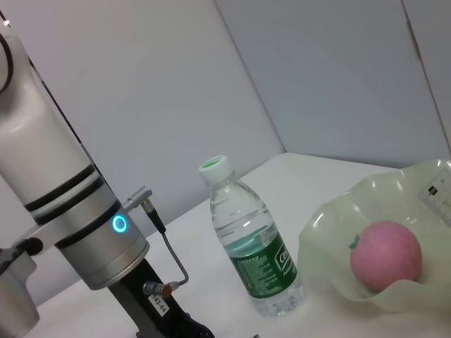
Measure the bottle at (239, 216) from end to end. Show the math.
Physical size: about 18.0 cm
Opposite edges: (211, 159), (287, 311)
Size in pixels = sqrt((287 - 211)^2 + (311 - 159)^2) = 170 px
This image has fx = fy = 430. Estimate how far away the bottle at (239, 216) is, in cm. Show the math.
Distance from the camera = focal length * physical size / size in pixels = 430 * 18.0 / 170 = 45.5 cm
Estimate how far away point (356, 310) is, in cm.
41.2
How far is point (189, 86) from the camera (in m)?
0.845
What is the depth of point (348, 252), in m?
0.480
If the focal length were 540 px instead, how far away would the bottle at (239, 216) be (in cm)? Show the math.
Distance from the camera = focal length * physical size / size in pixels = 540 * 18.0 / 170 = 57.2 cm
